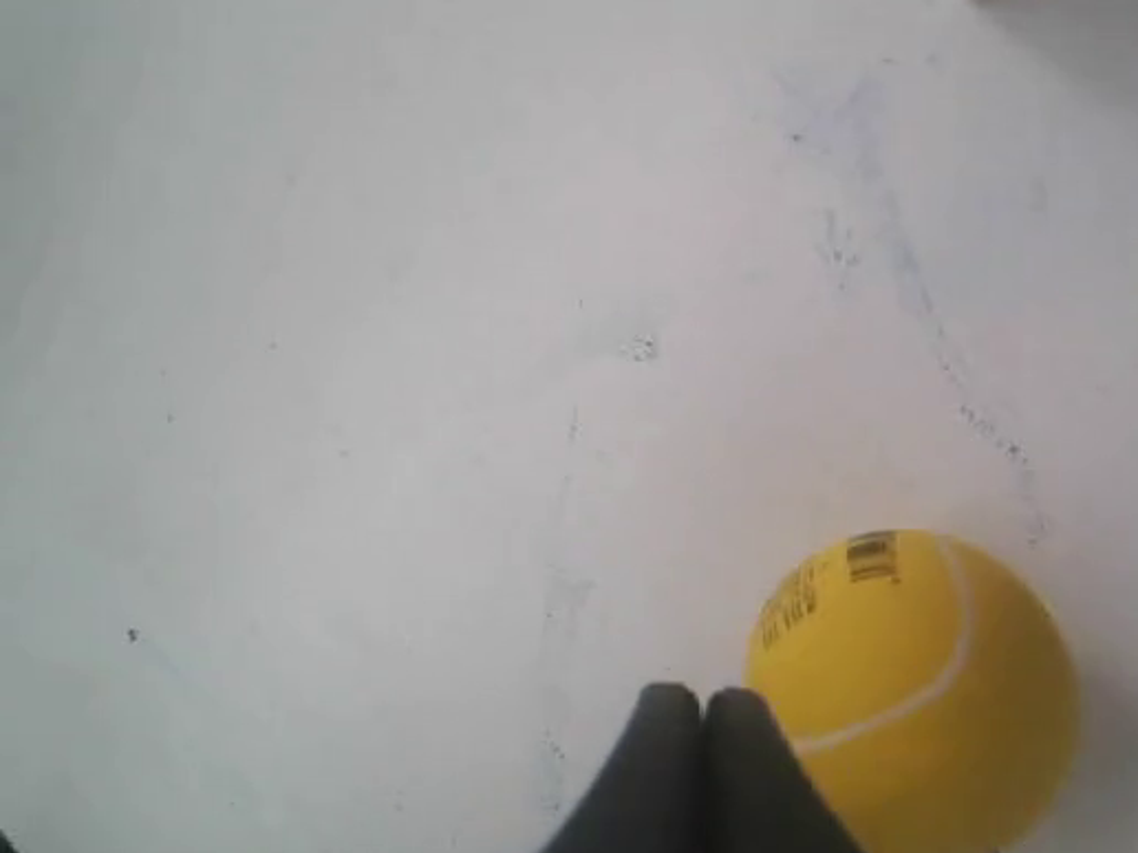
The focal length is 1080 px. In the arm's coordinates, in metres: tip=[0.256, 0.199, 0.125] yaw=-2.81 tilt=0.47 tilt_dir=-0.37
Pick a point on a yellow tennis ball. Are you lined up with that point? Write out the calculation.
Yellow tennis ball: at (916, 697)
Spot straight below the gripper: (810, 675)
Gap right in the picture ≈ 0.015 m
Gap up in the picture ≈ -0.001 m
Picture right, in the arm's axes = (cos(yaw), sin(yaw)) = (cos(-2.81), sin(-2.81)) = (-0.946, -0.326)
Picture up, in the arm's axes = (-sin(yaw), cos(yaw)) = (0.326, -0.946)
Move = gap right * picture right + gap up * picture up = 0.015 * (-0.946, -0.326) + (-0.001) * (0.326, -0.946) = (-0.015, -0.004) m
New position = tip + move = (0.256, 0.199) + (-0.015, -0.004) = (0.241, 0.195) m
Distance to move = sqrt((-0.015)^2 + (-0.004)^2) = 0.016 m
Lined up (within 0.02 m)? 0.016 < 0.02, so yes
